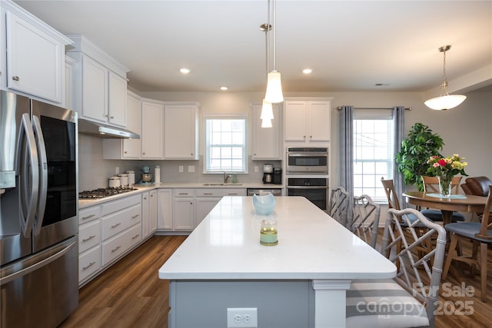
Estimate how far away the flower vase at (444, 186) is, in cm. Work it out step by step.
Opposite edges: (444, 175), (444, 196)
Real size ≈ 26.0 cm
Apparent size = 196 − 175 = 21 px
Focal length ≈ 240 px
Distance from the camera = focal length × real size ÷ apparent size = 240 × 26.0 ÷ 21 = 297.1 cm
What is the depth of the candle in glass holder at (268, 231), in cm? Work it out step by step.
Opposite edges: (268, 220), (268, 245)
Real size ≈ 13.0 cm
Apparent size = 245 − 220 = 25 px
Distance from the camera = focal length × real size ÷ apparent size = 240 × 13.0 ÷ 25 = 124.8 cm
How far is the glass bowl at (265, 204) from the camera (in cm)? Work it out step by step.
Opposite edges: (252, 203), (275, 203)
Real size ≈ 18.5 cm
Apparent size = 275 − 252 = 23 px
Distance from the camera = focal length × real size ÷ apparent size = 240 × 18.5 ÷ 23 = 193.0 cm
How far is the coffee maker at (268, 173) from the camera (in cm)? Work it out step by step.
Opposite edges: (268, 163), (267, 183)
Real size ≈ 37.0 cm
Apparent size = √((268 − 267)² + (183 − 163)²) = 20 px
Distance from the camera = focal length × real size ÷ apparent size = 240 × 37.0 ÷ 20 = 444.0 cm
